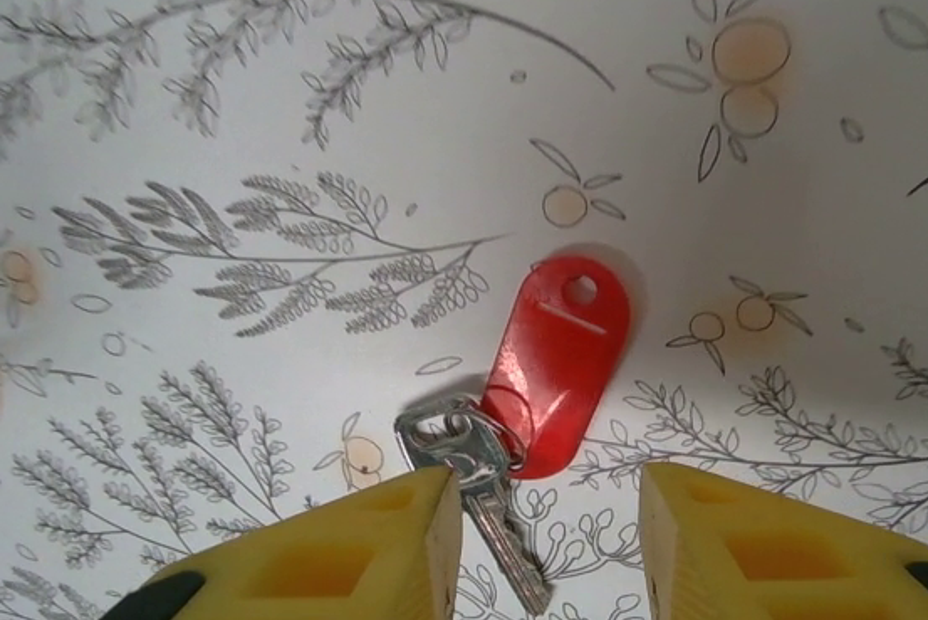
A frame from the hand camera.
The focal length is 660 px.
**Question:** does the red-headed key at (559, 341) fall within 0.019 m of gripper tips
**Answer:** No.

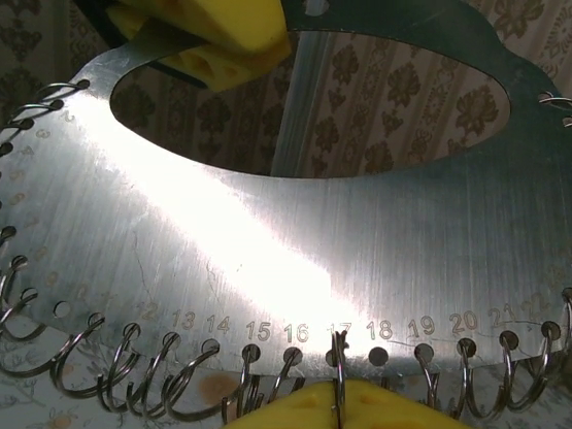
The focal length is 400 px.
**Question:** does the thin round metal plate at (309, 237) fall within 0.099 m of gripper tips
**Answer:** Yes.

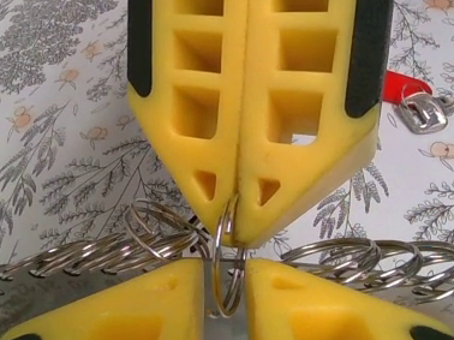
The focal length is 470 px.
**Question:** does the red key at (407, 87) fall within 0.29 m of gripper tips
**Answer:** Yes.

